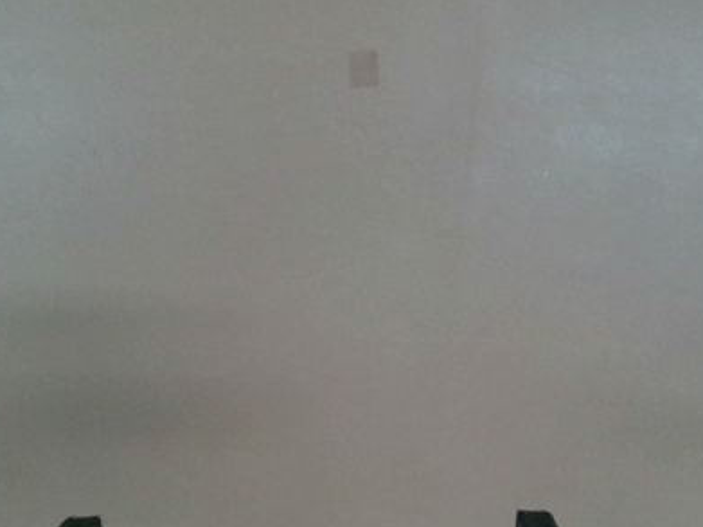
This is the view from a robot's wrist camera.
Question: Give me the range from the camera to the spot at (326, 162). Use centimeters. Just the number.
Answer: 59.0

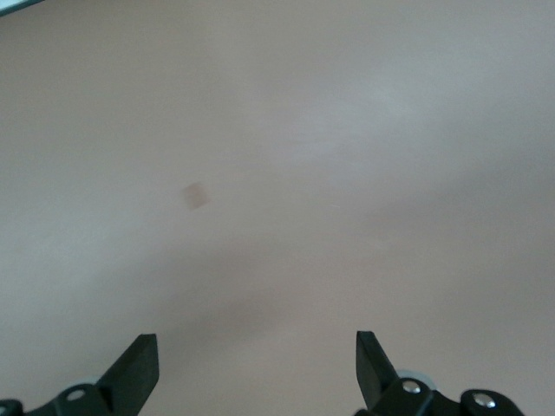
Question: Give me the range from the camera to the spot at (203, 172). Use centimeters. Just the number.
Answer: 42.1

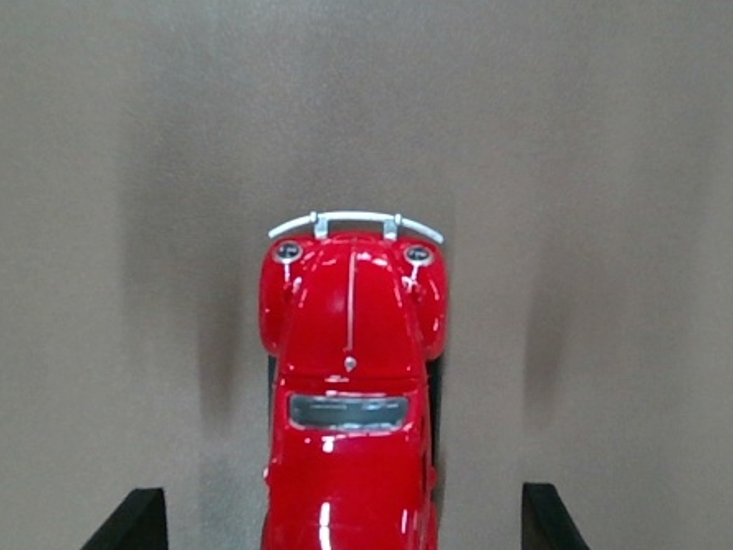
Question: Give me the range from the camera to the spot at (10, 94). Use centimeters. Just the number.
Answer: 16.3

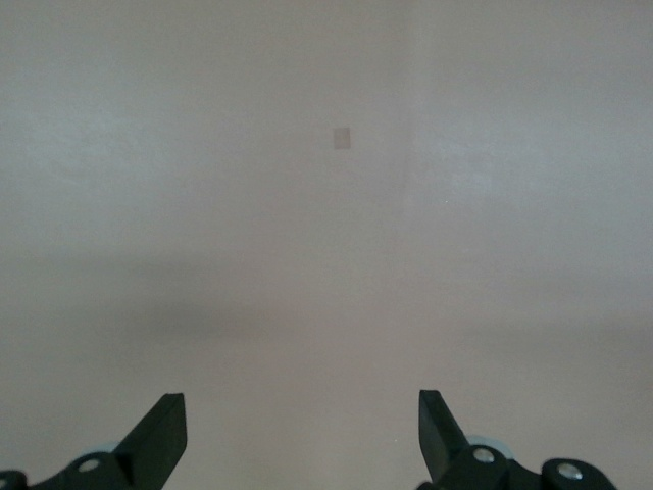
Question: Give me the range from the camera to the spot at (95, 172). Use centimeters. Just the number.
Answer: 56.3

